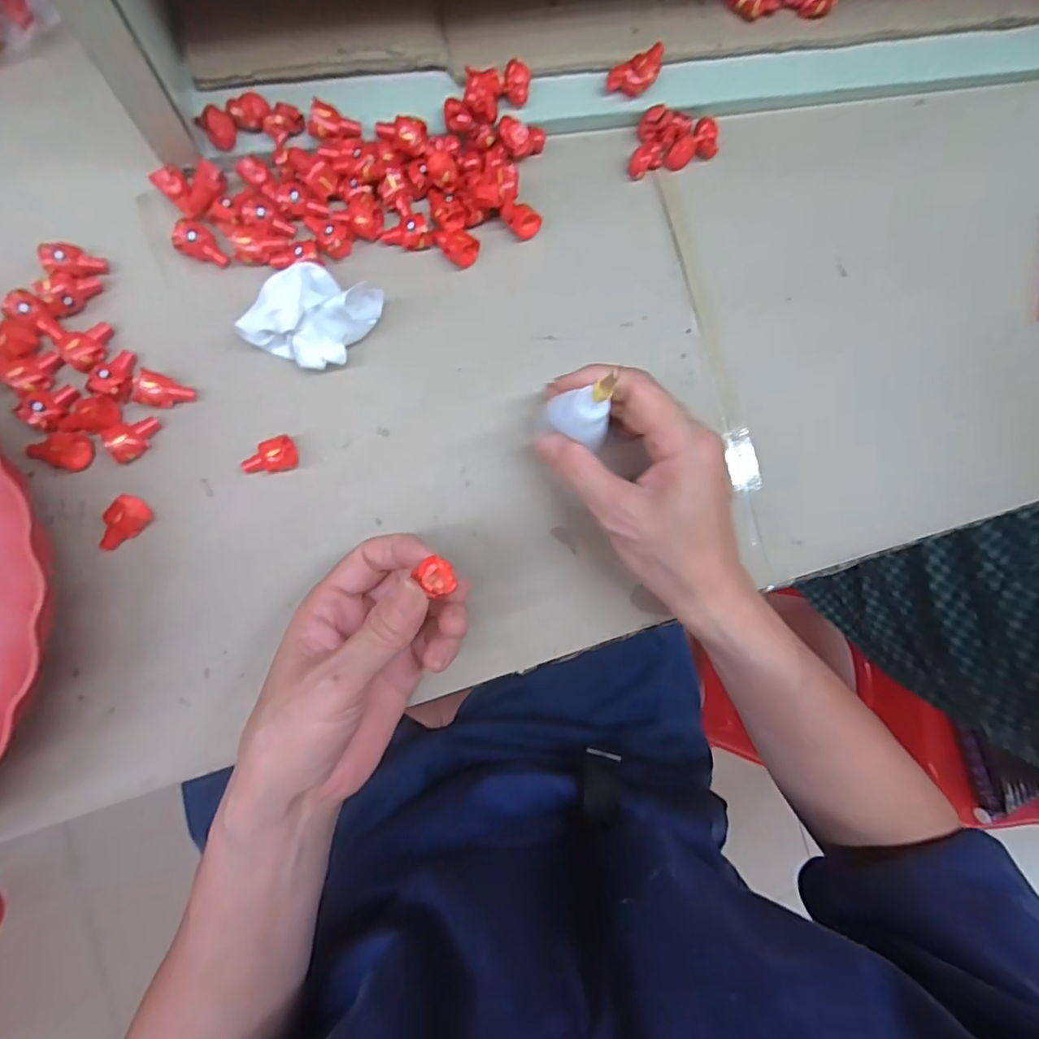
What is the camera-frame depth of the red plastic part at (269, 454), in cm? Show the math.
Edges: (240, 464), (299, 453)
Actual size parallel to the image plane ≈ 3.0 cm
Apparent size = sqrt((299 - 240)^2 + (464 - 453)^2) = 60 px
Focal length ≈ 560 px
Distance = focal length * actual size / apparent size = 560 * 3.0 / 60 = 28.0 cm
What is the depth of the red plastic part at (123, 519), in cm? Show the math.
Edges: (144, 500), (99, 546)
Actual size parallel to the image plane ≈ 3.1 cm
Apparent size = sqrt((144 - 99)^2 + (546 - 500)^2) = 64 px
Distance = focal length * actual size / apparent size = 560 * 3.1 / 64 = 27.1 cm
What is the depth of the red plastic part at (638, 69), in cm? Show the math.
Edges: (605, 88), (663, 54)
Actual size parallel to the image plane ≈ 3.8 cm
Apparent size = sqrt((663 - 605)^2 + (88 - 54)^2) = 67 px
Distance = focal length * actual size / apparent size = 560 * 3.8 / 67 = 31.8 cm
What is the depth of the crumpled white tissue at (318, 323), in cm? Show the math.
Edges: (262, 286), (369, 334)
Actual size parallel to the image plane ≈ 5.8 cm
Apparent size = sqrt((369 - 262)^2 + (334 - 286)^2) = 117 px
Distance = focal length * actual size / apparent size = 560 * 5.8 / 117 = 27.8 cm
